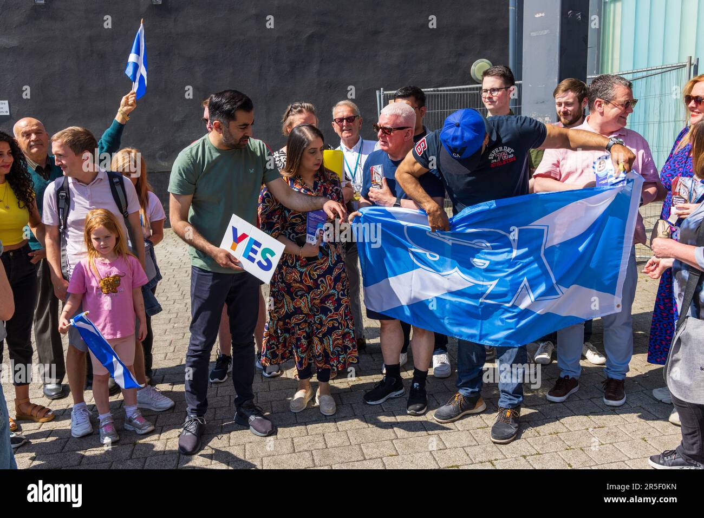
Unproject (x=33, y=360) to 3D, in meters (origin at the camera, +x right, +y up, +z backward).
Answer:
(-3.19, -1.02, -6.07)

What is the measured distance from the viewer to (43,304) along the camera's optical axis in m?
5.18

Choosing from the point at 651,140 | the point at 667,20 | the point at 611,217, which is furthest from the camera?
the point at 667,20

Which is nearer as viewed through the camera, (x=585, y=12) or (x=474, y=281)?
(x=474, y=281)

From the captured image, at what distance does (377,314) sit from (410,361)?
1035mm

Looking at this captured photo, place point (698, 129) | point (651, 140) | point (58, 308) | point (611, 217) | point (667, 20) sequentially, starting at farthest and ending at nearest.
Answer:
point (667, 20) → point (651, 140) → point (58, 308) → point (611, 217) → point (698, 129)

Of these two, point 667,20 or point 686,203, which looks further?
point 667,20

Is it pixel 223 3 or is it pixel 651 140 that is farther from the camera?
pixel 223 3

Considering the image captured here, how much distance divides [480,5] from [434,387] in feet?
36.9

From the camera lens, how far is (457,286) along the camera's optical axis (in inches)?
177

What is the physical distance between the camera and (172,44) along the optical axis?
13039 mm

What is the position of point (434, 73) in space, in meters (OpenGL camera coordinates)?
(1.90, 4.25, -13.91)

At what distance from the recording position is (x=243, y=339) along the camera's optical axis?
4.45 meters

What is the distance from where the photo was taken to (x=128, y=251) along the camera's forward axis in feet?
14.7

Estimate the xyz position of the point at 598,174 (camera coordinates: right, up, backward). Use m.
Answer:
(1.81, 0.62, -4.44)

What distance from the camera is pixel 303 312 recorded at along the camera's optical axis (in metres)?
4.62

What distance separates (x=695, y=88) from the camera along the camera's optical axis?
4.41m

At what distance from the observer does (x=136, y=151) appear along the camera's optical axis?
524 cm

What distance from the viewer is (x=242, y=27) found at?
13219 millimetres

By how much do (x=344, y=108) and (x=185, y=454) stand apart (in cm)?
335

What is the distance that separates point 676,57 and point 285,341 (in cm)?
1098

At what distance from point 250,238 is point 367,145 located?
2325mm
